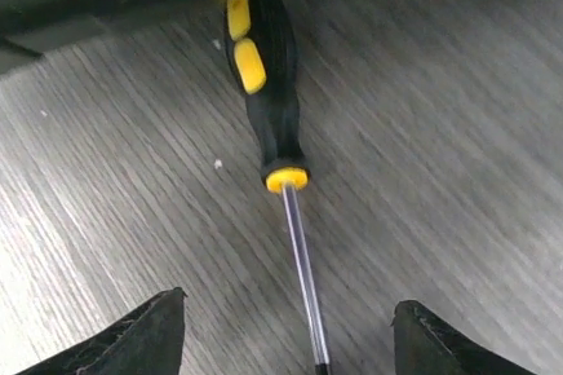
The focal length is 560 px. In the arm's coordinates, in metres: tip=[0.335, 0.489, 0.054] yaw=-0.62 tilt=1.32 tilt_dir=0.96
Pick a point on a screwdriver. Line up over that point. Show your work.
Screwdriver: at (261, 51)
Spot straight below the gripper: (292, 343)
Error right in the picture ≈ -0.011 m
Error up in the picture ≈ 0.099 m
Picture right, in the arm's axes = (cos(yaw), sin(yaw)) = (cos(-0.62), sin(-0.62)) = (0.814, -0.581)
Picture up, in the arm's axes = (-sin(yaw), cos(yaw)) = (0.581, 0.814)
Move = error right * picture right + error up * picture up = -0.011 * (0.814, -0.581) + 0.099 * (0.581, 0.814) = (0.049, 0.087) m
Goal = tip + move = (0.335, 0.489) + (0.049, 0.087) = (0.384, 0.576) m
Distance to move = sqrt(0.049^2 + 0.087^2) = 0.100 m
Lined up already (within 0.02 m)? 0.100 >= 0.02, so no
